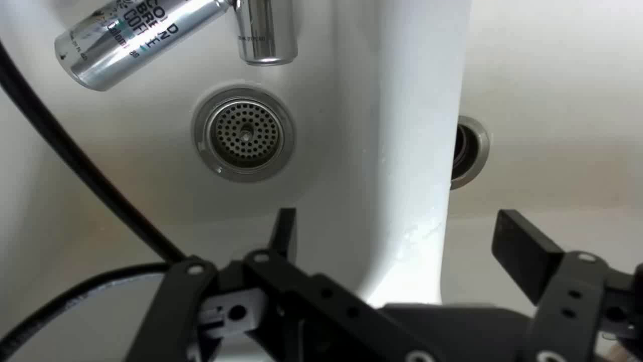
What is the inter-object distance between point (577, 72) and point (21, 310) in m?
0.661

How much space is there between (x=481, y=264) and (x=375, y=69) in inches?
13.79

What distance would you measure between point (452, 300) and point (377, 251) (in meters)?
0.205

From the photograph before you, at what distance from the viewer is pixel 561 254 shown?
0.123 meters

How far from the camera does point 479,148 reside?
52.1 centimetres

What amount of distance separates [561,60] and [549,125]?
0.288 ft

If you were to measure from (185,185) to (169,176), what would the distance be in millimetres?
20

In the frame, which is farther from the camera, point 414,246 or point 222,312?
point 414,246

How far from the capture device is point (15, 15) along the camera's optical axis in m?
0.342

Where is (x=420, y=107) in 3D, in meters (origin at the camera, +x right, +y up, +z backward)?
(0.059, 0.047, -0.229)

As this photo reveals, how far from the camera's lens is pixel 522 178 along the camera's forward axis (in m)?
0.543

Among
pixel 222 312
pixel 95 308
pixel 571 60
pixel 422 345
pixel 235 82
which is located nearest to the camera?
pixel 422 345

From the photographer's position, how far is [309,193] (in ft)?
1.476

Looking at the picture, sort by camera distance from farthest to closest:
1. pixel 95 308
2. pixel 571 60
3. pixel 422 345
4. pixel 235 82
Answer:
pixel 571 60
pixel 235 82
pixel 95 308
pixel 422 345

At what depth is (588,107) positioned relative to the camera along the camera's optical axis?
49.8 cm

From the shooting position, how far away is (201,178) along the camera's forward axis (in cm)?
43.9

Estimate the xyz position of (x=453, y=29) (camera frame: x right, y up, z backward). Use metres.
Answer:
(0.072, 0.086, -0.206)

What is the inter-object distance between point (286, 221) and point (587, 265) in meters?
0.099

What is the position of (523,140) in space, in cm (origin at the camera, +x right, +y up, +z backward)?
(27.7, 5.9, -51.6)

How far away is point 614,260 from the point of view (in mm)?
483

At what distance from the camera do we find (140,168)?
426mm

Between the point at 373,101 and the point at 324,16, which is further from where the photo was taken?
the point at 324,16

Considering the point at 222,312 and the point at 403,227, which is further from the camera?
the point at 403,227
